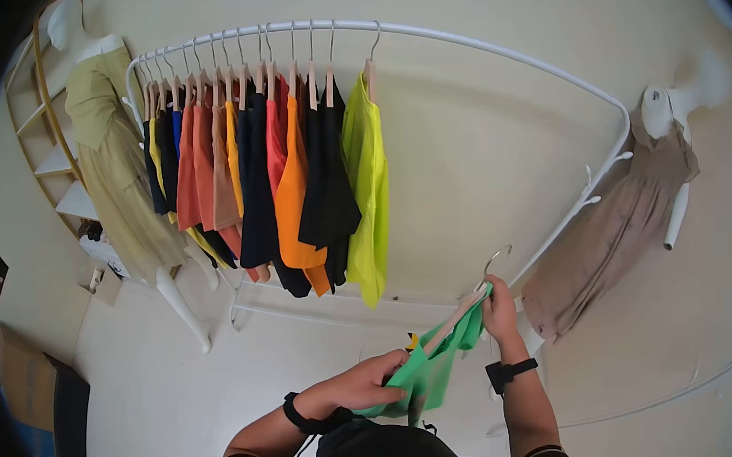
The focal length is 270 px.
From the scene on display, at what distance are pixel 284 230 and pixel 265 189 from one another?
0.305 ft

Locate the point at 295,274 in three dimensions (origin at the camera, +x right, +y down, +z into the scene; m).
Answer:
(-0.218, 0.141, 0.817)

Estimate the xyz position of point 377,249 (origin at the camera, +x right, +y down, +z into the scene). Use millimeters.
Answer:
(25, 44, 585)

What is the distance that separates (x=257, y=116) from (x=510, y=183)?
1.003m

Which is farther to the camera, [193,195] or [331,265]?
[331,265]

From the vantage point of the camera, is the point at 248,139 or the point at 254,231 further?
the point at 254,231

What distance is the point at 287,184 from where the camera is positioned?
0.458 metres

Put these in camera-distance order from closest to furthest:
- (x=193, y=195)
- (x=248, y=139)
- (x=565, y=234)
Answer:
(x=248, y=139) → (x=193, y=195) → (x=565, y=234)

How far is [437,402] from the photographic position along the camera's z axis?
77.4 centimetres

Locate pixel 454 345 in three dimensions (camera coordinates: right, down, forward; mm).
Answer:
(216, 288, 602)

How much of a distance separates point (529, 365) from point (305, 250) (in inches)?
19.83

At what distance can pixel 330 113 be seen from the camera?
18.07 inches

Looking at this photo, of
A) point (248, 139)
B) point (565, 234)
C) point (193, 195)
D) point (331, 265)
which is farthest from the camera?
point (565, 234)

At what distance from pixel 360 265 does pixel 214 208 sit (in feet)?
1.148

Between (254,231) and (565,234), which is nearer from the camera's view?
(254,231)

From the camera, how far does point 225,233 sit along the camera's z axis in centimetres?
64.3

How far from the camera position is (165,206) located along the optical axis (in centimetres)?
54.1

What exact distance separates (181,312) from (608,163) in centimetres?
188.2

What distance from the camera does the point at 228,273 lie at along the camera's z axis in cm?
130.2

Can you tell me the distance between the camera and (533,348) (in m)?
0.937

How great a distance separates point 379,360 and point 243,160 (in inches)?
15.45

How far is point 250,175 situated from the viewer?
17.68 inches

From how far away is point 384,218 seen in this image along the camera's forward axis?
531mm
